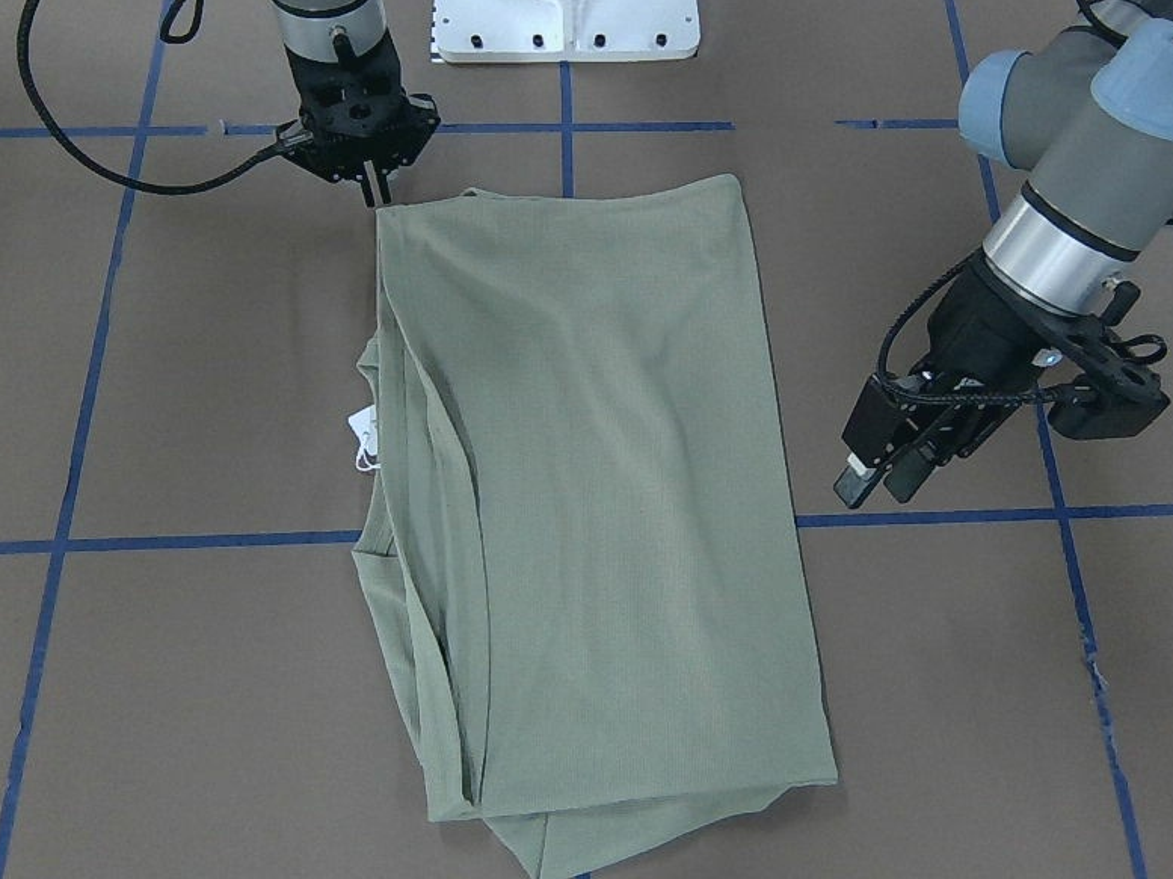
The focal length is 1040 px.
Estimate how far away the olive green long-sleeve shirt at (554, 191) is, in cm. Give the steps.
Actual span ~ 31.9 cm
Edge pixels: (378, 207), (729, 175)
Span in the image = sqrt((729 - 378)**2 + (207 - 175)**2) = 352 px
Distance = focal length * actual span / span in the image = 1040 * 31.9 / 352 = 94.2 cm
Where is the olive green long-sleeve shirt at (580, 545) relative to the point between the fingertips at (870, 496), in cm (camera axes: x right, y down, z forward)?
-20.4, 5.0, 10.9
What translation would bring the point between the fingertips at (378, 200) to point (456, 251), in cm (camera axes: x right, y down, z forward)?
7.0, 4.6, -0.4
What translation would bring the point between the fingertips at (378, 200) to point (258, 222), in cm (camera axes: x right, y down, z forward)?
-11.0, 1.8, 1.3
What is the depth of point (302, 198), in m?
0.96
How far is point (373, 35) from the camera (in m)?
0.74
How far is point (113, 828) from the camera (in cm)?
72.7
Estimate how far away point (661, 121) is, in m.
1.01
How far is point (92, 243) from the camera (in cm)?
92.3
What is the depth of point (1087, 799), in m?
0.76
